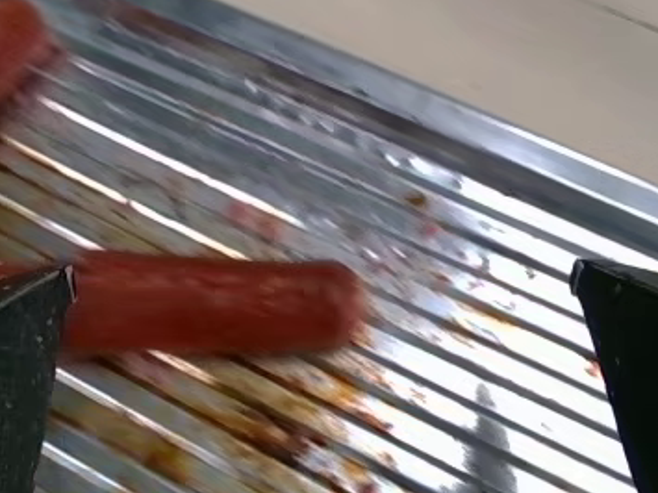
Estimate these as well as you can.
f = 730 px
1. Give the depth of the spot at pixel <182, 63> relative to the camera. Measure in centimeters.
The camera sees the spot at pixel <182, 63> at a depth of 17.5 cm.
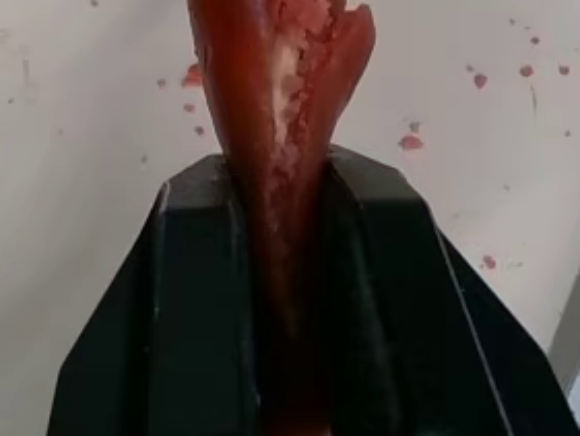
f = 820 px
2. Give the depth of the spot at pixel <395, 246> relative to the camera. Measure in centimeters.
The camera sees the spot at pixel <395, 246> at a depth of 7.2 cm.
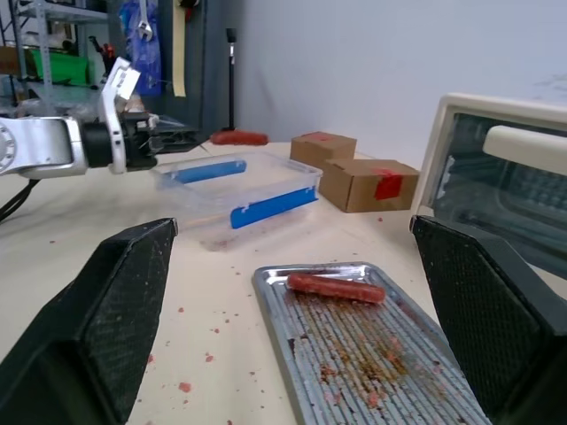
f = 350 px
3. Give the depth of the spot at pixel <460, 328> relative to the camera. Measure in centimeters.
The camera sees the spot at pixel <460, 328> at a depth of 7.6 cm.
